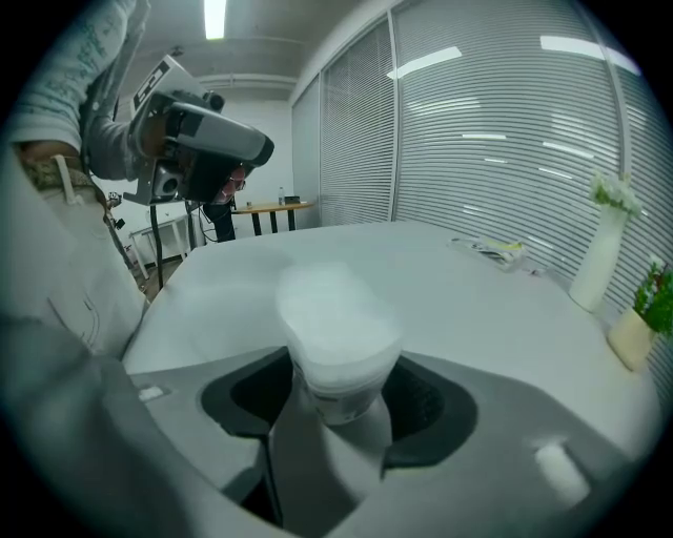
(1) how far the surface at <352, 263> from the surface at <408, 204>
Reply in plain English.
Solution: Around 829 millimeters, point to point.
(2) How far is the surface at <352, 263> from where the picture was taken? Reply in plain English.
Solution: The depth is 294 millimeters.
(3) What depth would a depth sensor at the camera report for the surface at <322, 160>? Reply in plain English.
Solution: It's roughly 1583 millimeters from the lens.
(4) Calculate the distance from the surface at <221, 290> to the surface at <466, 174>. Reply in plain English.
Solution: 976 millimeters or so.
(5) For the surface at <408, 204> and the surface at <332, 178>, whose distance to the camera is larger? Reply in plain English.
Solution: The surface at <332, 178> is farther.
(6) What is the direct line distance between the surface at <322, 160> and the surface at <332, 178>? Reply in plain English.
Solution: It's about 328 millimeters.
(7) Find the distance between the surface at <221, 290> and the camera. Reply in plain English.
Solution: Maybe 206 millimeters.
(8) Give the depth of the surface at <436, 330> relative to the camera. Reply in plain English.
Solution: It's 148 millimeters away.
